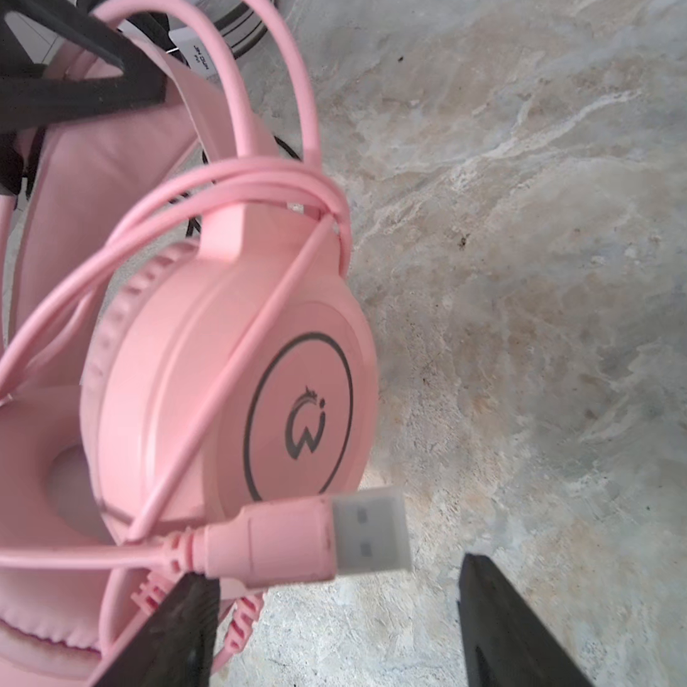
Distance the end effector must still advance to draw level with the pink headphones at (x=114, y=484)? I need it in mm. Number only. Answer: 14
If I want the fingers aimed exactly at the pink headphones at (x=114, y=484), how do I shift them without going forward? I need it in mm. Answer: left: 51; up: 14
